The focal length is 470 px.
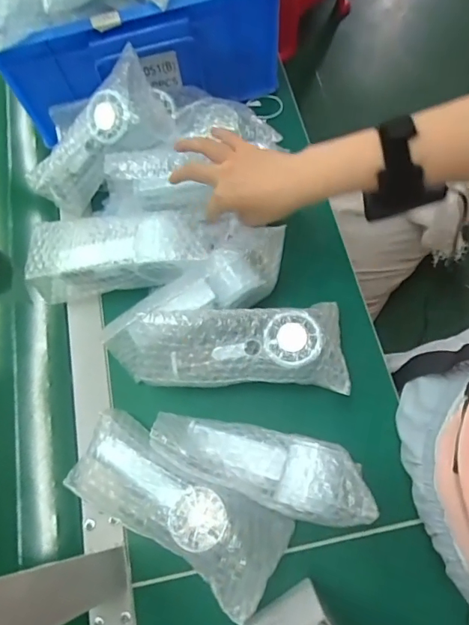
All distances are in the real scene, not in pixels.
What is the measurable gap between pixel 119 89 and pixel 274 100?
0.774 feet

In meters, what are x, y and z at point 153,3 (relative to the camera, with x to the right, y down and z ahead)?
(-0.086, -0.326, 0.494)

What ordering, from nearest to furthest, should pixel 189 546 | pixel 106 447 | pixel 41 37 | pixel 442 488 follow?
1. pixel 442 488
2. pixel 189 546
3. pixel 106 447
4. pixel 41 37

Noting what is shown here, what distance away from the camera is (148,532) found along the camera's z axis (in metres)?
0.41

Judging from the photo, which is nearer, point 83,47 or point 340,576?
point 340,576

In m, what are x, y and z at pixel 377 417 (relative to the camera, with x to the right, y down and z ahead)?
(0.152, 0.111, 0.495)

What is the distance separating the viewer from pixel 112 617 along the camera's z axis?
43.5 cm

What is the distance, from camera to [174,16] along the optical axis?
504 mm

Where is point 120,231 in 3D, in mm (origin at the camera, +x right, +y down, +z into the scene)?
(-124, -89, 512)

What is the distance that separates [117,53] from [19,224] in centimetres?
24.6

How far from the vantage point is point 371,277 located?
1185 mm

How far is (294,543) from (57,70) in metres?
0.56

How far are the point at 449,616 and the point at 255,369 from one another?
275 mm

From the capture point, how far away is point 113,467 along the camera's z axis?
0.44 metres

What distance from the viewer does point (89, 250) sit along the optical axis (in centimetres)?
52.4

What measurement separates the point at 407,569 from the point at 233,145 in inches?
16.93

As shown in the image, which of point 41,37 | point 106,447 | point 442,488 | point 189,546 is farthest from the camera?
point 41,37

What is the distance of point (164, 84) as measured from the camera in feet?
1.97

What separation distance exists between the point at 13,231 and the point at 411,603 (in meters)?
0.61

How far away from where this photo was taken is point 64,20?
1.659ft

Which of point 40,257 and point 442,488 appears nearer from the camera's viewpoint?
point 442,488

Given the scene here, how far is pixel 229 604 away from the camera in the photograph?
1.256 ft

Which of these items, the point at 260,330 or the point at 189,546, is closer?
the point at 189,546
